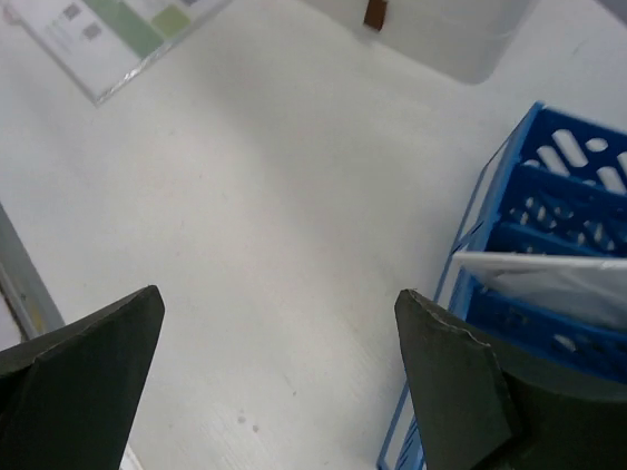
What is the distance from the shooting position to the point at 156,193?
474mm

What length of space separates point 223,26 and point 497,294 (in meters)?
0.445

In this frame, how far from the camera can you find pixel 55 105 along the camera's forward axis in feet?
1.678

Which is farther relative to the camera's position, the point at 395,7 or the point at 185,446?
the point at 395,7

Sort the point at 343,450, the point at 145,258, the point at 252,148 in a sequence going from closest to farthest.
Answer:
the point at 343,450 → the point at 145,258 → the point at 252,148

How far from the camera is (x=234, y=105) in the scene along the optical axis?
50.5 centimetres

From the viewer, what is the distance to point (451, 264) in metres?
0.428

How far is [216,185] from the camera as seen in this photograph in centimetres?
47.5

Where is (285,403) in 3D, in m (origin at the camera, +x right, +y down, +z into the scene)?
(-0.027, 0.161, 0.408)

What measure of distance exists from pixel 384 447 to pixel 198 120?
0.394 meters

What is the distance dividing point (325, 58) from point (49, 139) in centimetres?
33.7

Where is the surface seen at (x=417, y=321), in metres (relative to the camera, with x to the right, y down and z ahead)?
(0.030, 0.025, 0.129)

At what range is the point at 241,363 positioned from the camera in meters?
0.420

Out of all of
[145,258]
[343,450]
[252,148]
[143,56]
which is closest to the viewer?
[343,450]

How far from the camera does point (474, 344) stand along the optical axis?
0.093 meters

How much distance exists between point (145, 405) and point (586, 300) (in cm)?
38.1

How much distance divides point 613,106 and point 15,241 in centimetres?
67.4

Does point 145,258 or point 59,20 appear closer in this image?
point 145,258

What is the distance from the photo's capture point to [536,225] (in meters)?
0.409

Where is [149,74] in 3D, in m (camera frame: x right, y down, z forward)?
(-0.197, -0.193, 0.520)

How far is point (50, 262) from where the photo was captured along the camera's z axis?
0.453 metres

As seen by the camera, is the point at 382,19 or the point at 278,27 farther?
the point at 278,27

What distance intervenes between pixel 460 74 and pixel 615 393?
48.7 cm
